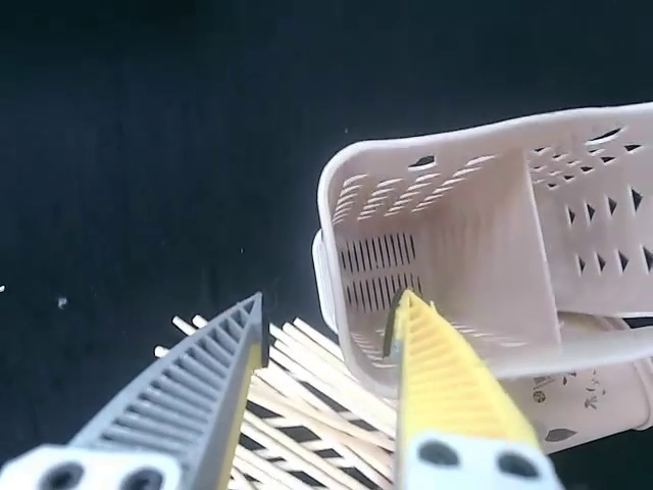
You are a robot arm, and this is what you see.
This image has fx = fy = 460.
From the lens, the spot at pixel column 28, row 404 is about 27.9 centimeters away.
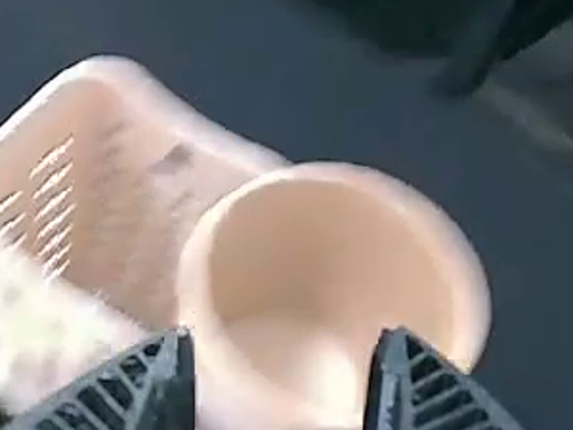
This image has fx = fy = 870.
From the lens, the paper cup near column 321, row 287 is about 28.8 centimeters away.
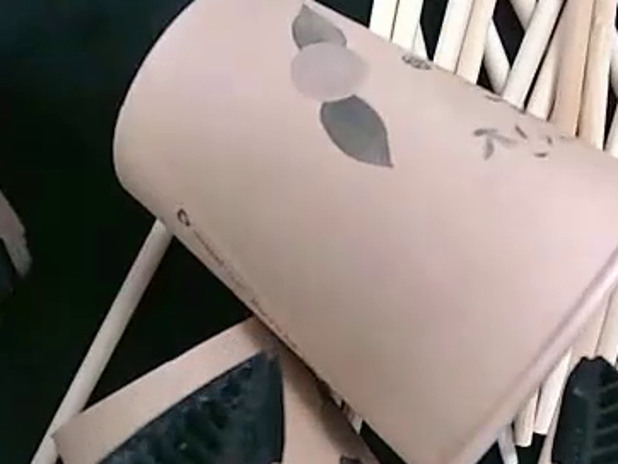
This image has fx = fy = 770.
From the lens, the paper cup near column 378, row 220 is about 12.3 centimeters away.
